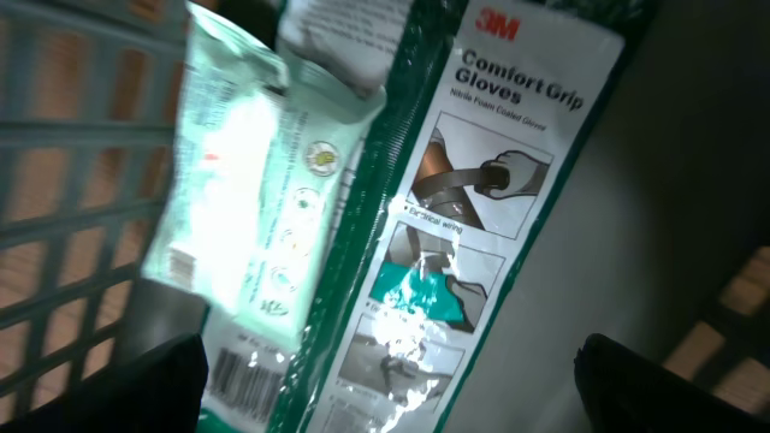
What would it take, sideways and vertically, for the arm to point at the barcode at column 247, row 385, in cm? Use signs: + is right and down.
(-7.3, 9.7)
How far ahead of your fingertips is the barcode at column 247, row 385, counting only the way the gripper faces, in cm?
7.3
